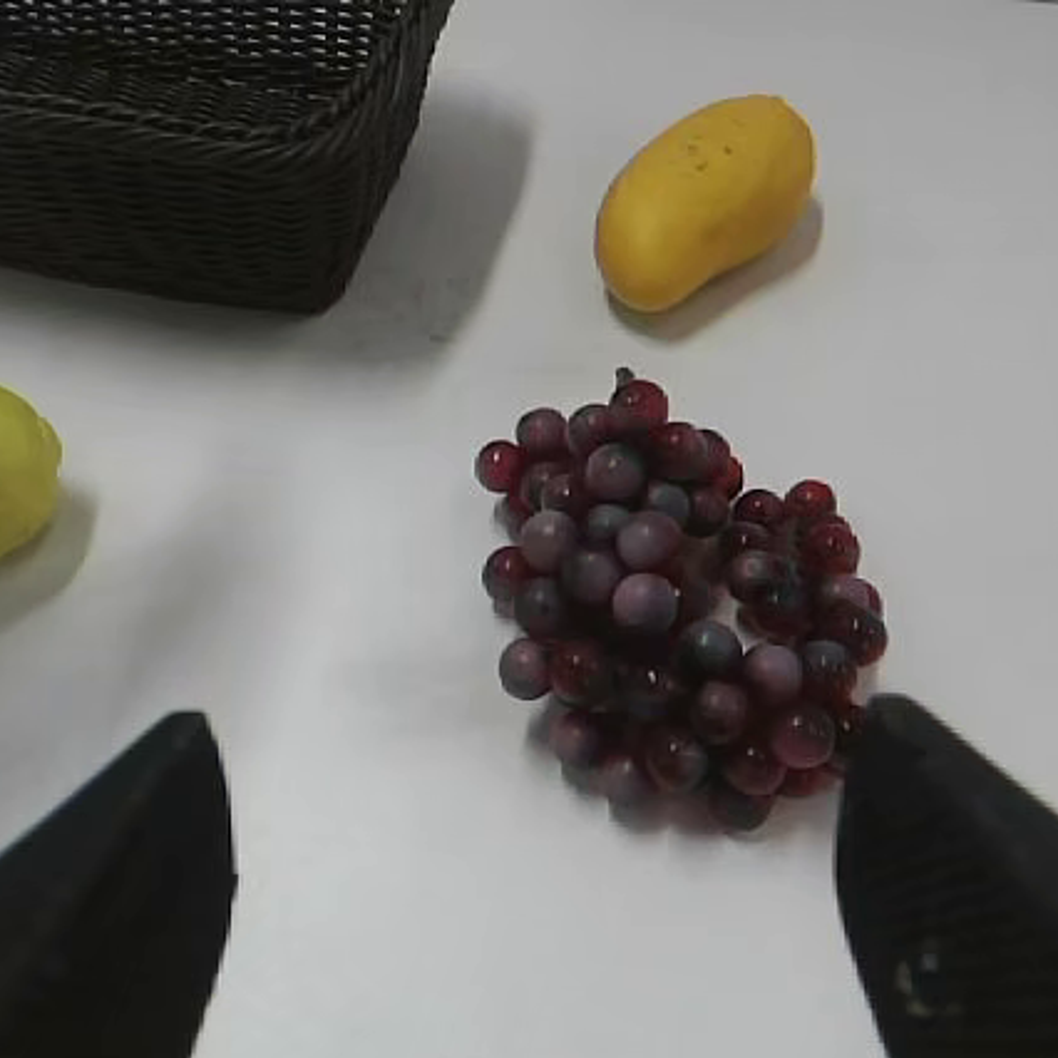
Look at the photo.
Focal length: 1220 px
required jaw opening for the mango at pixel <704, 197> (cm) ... 5.5
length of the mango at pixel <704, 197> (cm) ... 9.1
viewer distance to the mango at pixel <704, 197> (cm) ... 41.9
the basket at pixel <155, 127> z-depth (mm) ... 385
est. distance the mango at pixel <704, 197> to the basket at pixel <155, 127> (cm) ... 18.0
